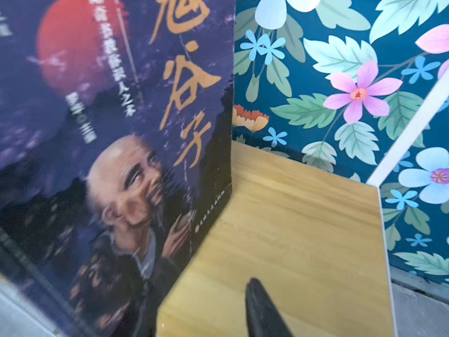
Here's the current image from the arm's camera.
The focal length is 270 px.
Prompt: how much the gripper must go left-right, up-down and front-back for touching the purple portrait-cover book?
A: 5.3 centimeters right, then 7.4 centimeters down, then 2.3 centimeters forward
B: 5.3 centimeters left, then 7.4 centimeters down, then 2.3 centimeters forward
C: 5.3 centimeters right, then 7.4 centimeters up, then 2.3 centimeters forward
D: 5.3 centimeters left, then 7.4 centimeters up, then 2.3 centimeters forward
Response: D

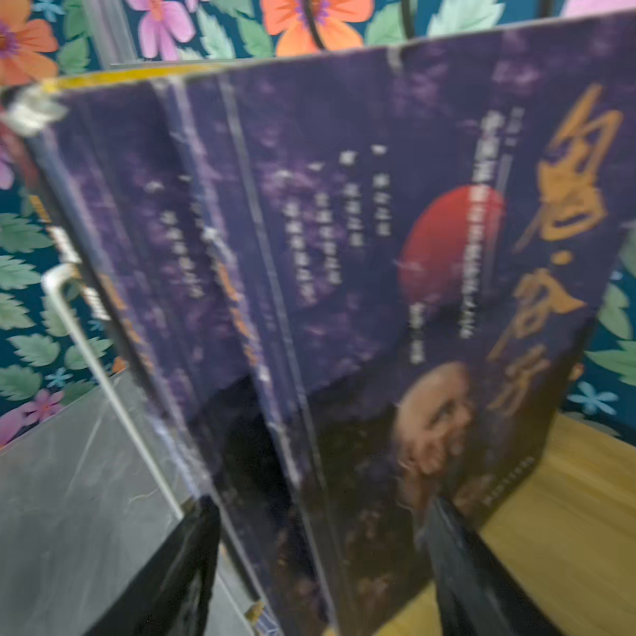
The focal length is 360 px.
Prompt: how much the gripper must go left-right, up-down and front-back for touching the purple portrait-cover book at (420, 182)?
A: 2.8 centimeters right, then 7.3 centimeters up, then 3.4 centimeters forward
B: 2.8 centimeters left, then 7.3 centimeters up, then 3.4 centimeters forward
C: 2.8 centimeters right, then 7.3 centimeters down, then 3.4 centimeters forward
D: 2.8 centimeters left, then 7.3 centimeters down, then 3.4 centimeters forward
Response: A

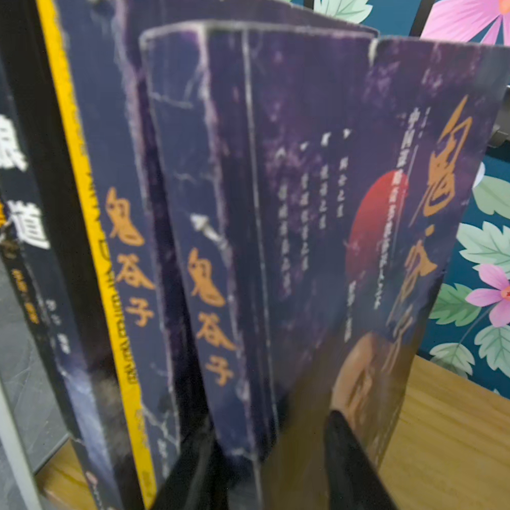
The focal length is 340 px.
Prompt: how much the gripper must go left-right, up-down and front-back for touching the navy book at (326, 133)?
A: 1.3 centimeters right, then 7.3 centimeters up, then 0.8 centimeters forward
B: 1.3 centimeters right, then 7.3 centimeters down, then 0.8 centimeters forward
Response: A

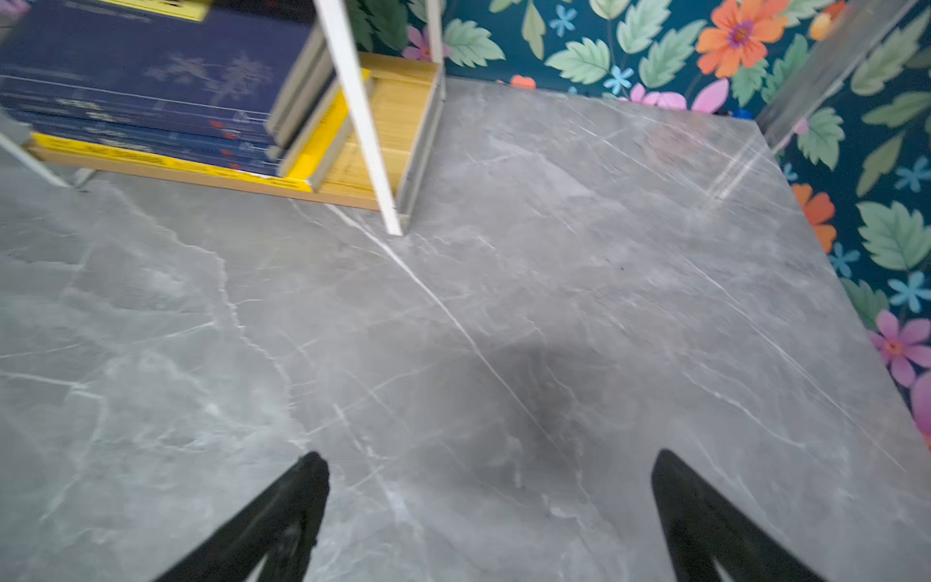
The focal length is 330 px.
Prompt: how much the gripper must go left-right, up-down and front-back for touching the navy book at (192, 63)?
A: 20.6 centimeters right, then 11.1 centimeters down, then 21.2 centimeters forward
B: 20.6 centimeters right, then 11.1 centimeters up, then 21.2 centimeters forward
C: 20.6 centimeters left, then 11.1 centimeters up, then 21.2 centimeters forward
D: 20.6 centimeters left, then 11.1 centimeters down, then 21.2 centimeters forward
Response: C

